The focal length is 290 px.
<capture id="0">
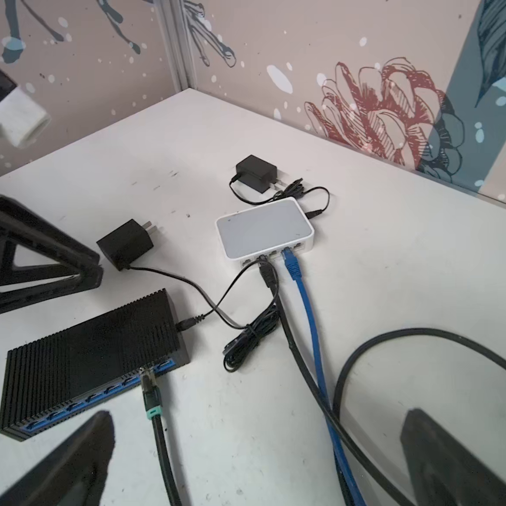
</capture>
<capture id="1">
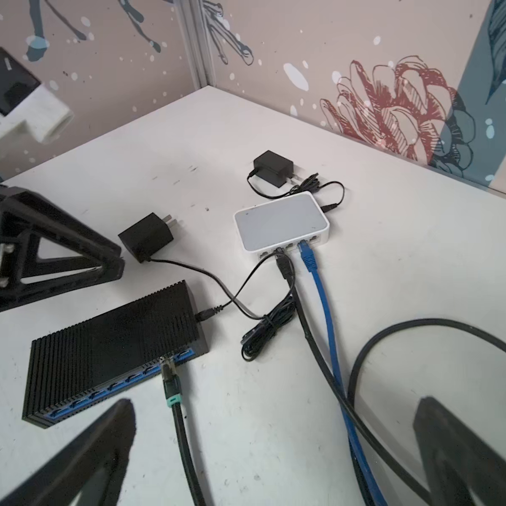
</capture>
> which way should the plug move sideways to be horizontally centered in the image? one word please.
right
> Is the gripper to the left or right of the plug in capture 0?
right
